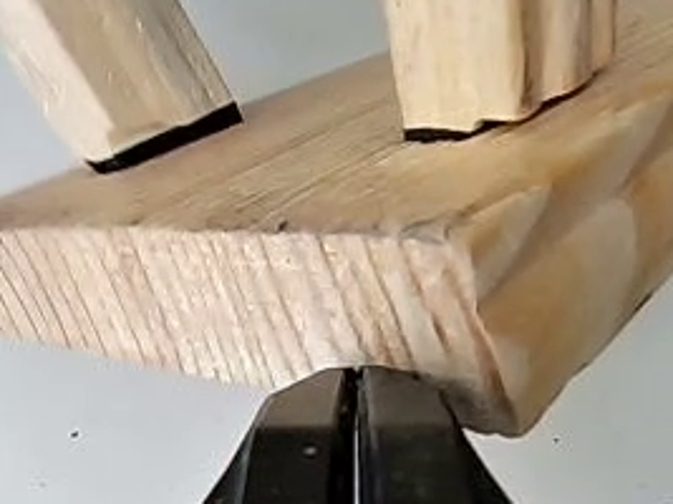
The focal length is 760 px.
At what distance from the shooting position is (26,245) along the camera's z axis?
0.131 meters

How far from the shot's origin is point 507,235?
90mm

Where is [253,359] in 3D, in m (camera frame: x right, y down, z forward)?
(-0.012, 0.015, 0.108)

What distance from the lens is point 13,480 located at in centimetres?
15.7

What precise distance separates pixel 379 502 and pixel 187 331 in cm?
5.5

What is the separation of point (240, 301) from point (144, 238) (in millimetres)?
18

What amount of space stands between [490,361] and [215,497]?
0.035 metres

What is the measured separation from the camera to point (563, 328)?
3.77 inches

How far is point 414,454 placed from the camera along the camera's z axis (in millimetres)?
71

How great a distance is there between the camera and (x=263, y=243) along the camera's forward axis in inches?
3.84

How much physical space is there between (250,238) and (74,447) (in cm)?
9.3

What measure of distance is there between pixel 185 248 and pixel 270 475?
1.77 inches

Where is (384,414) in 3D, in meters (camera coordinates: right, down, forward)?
(0.005, 0.017, 0.077)

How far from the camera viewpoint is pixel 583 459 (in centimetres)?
20.1

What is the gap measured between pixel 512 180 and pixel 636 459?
142 mm

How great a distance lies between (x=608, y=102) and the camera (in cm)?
11.0

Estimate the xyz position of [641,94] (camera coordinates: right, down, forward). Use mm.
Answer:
(43, -22, 111)

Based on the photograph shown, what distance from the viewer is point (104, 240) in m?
0.117
